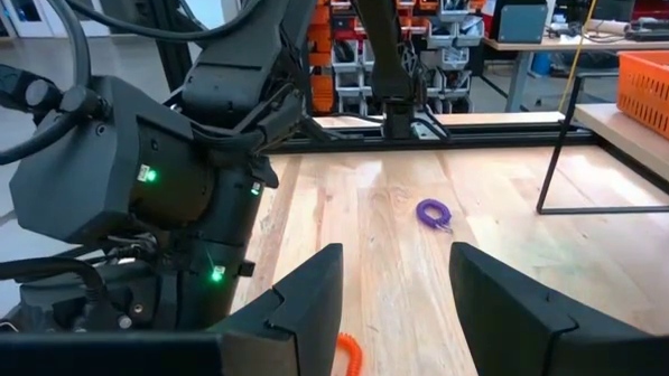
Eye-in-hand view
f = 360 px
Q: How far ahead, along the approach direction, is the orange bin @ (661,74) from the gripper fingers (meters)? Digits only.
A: 0.225
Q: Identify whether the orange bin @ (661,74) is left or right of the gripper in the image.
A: right
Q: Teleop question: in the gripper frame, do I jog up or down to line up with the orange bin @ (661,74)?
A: up
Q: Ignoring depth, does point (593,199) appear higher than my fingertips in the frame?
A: yes
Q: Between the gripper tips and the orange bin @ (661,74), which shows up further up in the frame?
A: the orange bin @ (661,74)
